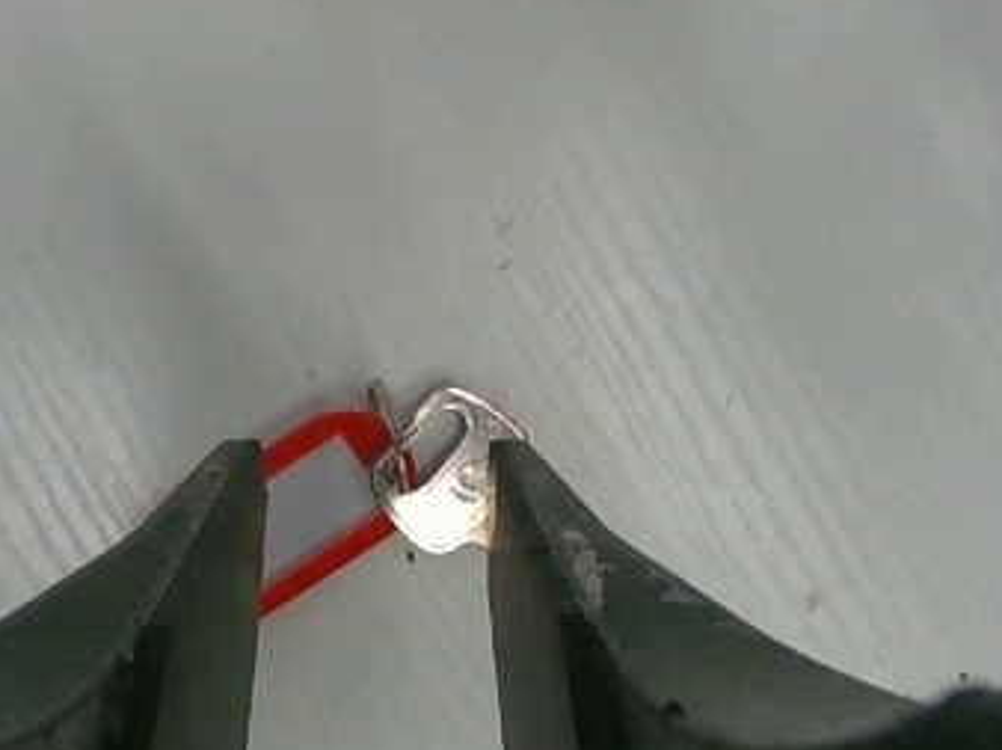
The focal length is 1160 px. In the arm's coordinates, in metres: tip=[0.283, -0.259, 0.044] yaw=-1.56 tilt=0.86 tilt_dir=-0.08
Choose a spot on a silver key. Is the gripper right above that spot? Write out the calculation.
Silver key: at (446, 517)
Spot straight below the gripper: (351, 433)
Offset right in the picture ≈ 0.014 m
Offset up in the picture ≈ -0.014 m
Picture right, in the arm's axes = (cos(yaw), sin(yaw)) = (cos(-1.56), sin(-1.56)) = (0.011, -1.000)
Picture up, in the arm's axes = (-sin(yaw), cos(yaw)) = (1.000, 0.011)
Move = offset right · picture right + offset up · picture up = 0.014 · (0.011, -1.000) + (-0.014) · (1.000, 0.011) = (-0.014, -0.014) m
Goal = tip + move = (0.283, -0.259) + (-0.014, -0.014) = (0.269, -0.273) m
Distance to move = √((-0.014)² + (-0.014)²) = 0.01980 m
Lined up (within 0.02 m)? 0.01980 < 0.02, so yes
